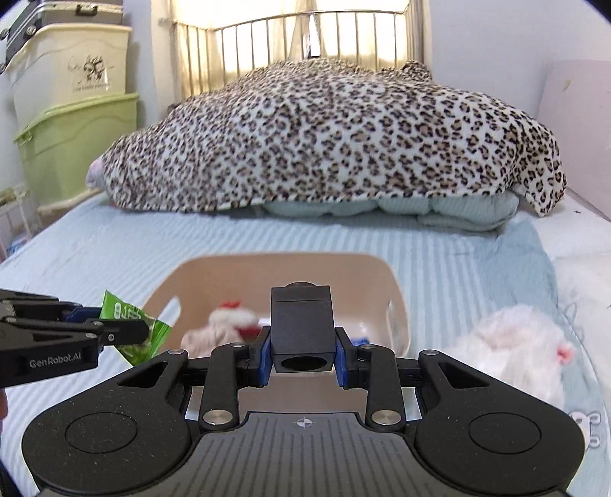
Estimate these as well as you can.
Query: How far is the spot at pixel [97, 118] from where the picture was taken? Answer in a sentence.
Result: Along the camera's viewing axis, the spot at pixel [97, 118] is 96.1 centimetres out.
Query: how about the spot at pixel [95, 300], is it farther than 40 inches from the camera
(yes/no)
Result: no
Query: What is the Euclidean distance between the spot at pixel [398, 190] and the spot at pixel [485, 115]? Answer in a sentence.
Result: The distance from the spot at pixel [398, 190] to the spot at pixel [485, 115] is 28.5 centimetres.
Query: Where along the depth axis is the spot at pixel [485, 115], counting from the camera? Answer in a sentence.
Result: The z-distance from the camera to the spot at pixel [485, 115] is 47.1 centimetres.
